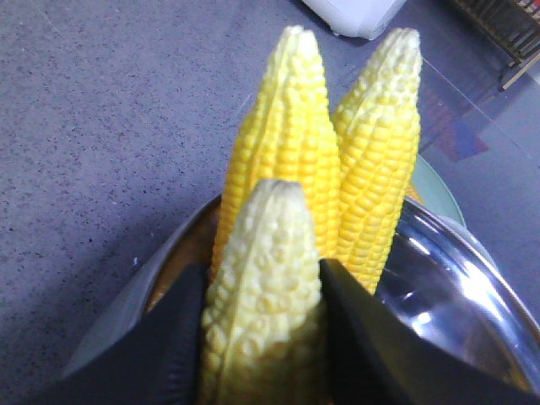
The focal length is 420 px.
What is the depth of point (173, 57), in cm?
46.1
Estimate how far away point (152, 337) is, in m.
0.079
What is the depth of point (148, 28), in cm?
47.1
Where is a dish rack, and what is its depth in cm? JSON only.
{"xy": [510, 21], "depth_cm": 105.9}
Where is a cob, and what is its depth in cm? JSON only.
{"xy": [285, 139], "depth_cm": 13.8}
